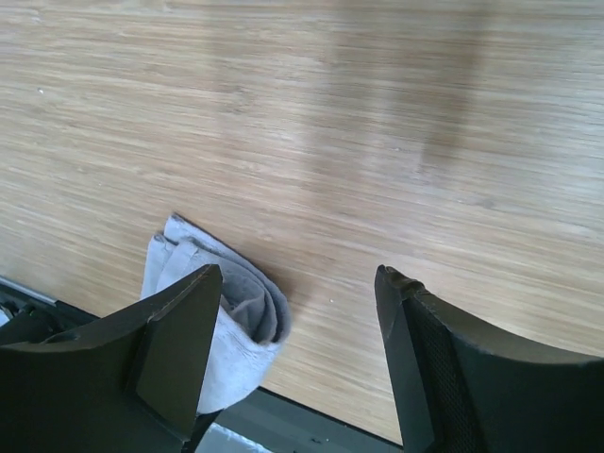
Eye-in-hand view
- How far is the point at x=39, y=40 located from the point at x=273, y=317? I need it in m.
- 0.243 metres
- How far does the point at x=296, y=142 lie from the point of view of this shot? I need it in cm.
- 20.5 centimetres
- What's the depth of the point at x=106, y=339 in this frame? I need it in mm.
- 71 millimetres
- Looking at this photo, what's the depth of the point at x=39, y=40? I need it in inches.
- 9.6 inches
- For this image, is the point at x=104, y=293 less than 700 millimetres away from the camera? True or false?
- True
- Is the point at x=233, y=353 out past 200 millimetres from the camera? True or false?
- True
